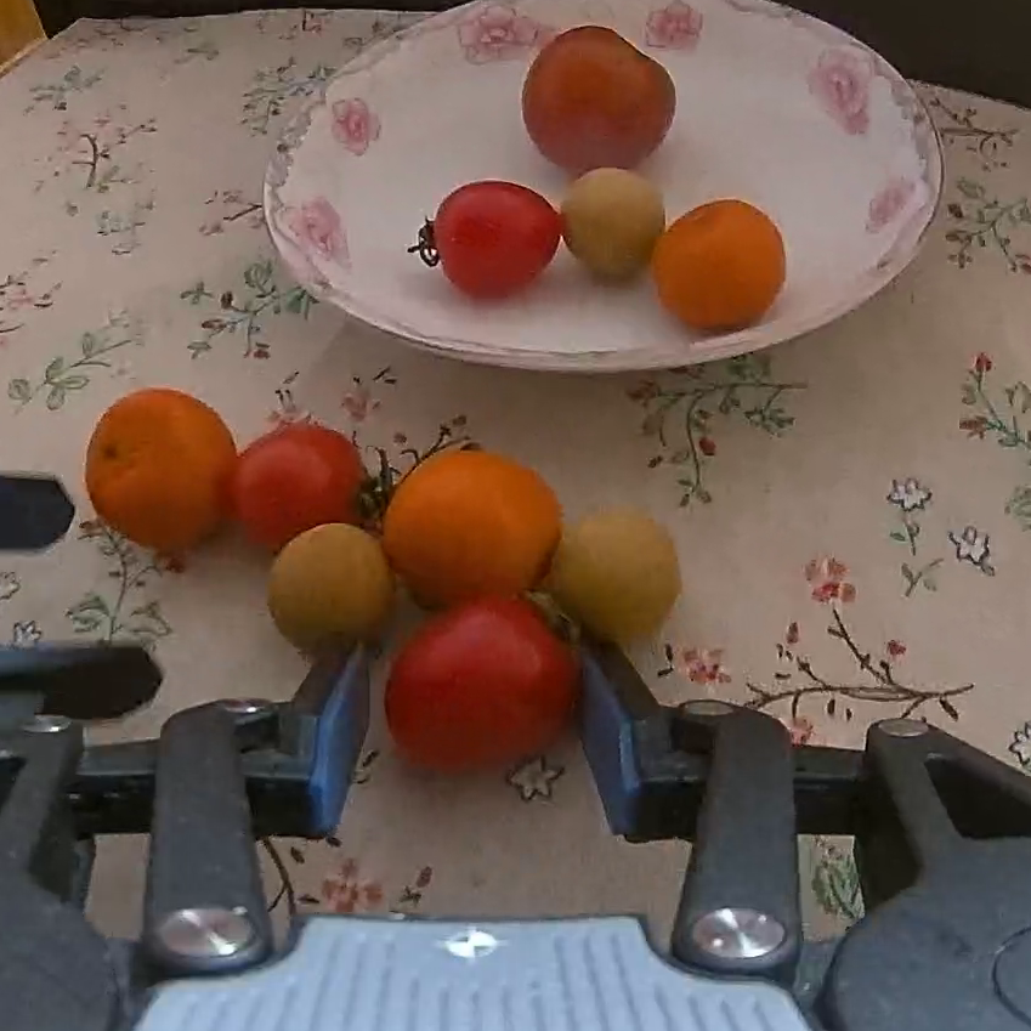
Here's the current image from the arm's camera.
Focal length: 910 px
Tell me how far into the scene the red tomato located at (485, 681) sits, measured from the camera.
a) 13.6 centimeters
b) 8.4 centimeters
a

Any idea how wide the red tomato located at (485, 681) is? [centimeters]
3.2 centimeters

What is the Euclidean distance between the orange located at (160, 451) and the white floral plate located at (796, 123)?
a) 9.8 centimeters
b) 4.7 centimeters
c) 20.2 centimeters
c

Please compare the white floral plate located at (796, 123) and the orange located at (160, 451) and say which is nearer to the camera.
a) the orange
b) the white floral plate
a

